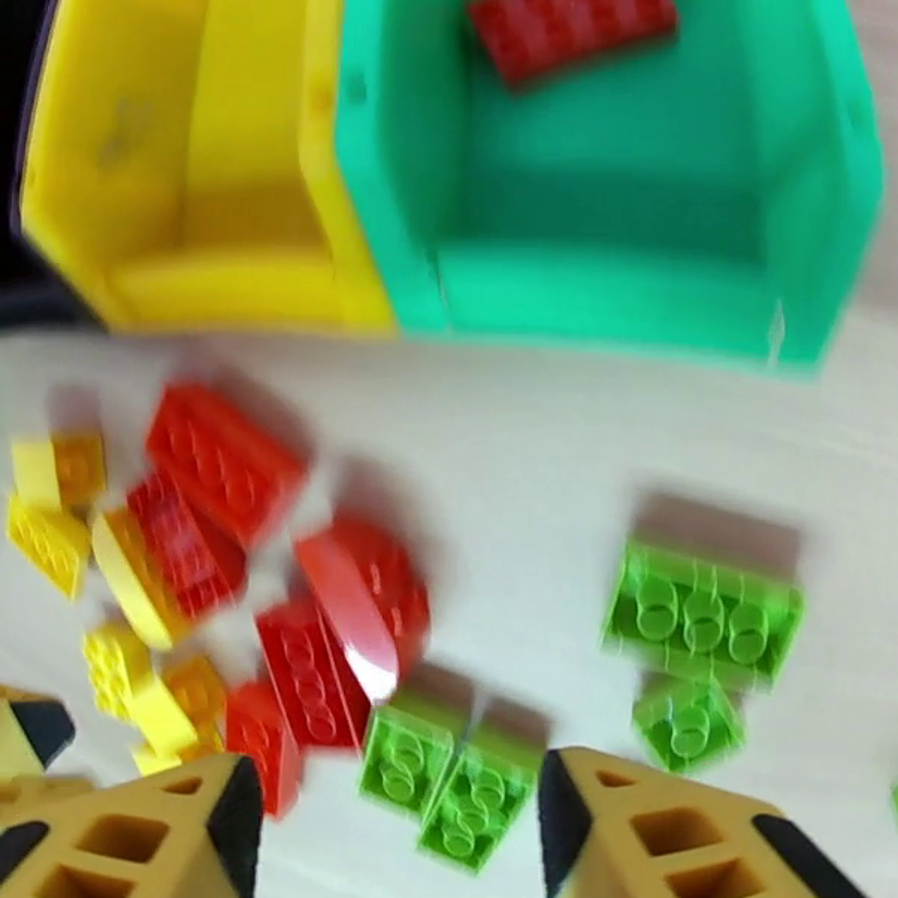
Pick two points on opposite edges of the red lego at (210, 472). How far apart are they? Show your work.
Physical size ≈ 3.8 cm
Endpoints: (189, 500), (250, 421)
Size in pixels = √((250 - 189)² + (500 - 421)²) = 100 px
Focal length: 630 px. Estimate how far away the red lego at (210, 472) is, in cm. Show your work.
Distance = focal length × physical size / size in pixels = 630 × 3.8 / 100 = 23.9 cm
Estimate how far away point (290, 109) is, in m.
0.208
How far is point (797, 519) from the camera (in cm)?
17.1
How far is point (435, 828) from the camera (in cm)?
22.3
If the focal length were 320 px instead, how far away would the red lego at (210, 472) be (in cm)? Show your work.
Distance = focal length × physical size / size in pixels = 320 × 3.8 / 100 = 12.2 cm
